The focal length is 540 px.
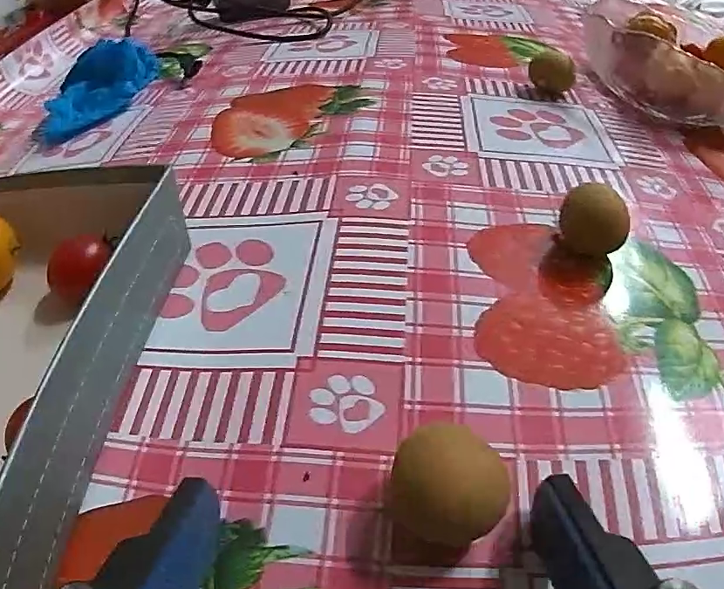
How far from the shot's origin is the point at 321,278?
17.4 centimetres

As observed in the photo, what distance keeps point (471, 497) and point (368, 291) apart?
0.277 feet

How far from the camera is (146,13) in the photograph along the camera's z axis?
1.618ft

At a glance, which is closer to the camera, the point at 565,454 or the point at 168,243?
the point at 565,454

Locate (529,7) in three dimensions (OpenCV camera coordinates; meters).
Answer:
(0.155, -0.277, 0.441)

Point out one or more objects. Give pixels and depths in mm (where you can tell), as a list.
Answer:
- brown round fruit (449, 483): 98 mm
- glass fruit bowl (680, 60)
- cherry tomato (78, 267): 160 mm
- blue cloth (100, 78): 307 mm

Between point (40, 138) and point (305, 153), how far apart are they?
0.618 ft

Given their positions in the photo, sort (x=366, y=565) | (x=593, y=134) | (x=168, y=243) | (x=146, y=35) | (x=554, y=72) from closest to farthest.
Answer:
(x=366, y=565) < (x=168, y=243) < (x=593, y=134) < (x=554, y=72) < (x=146, y=35)

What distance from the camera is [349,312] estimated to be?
0.534ft

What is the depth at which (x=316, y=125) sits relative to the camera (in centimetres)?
25.7

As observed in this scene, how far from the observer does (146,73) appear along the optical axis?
1.058 feet

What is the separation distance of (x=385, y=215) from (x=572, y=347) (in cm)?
8.5

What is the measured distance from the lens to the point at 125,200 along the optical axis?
173 mm

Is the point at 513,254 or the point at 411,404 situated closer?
the point at 411,404

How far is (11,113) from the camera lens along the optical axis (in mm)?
319

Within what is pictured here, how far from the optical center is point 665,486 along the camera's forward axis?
11.6 centimetres

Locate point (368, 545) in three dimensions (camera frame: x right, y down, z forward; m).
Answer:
(0.001, 0.056, 0.111)

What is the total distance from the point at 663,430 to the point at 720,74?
0.721 feet
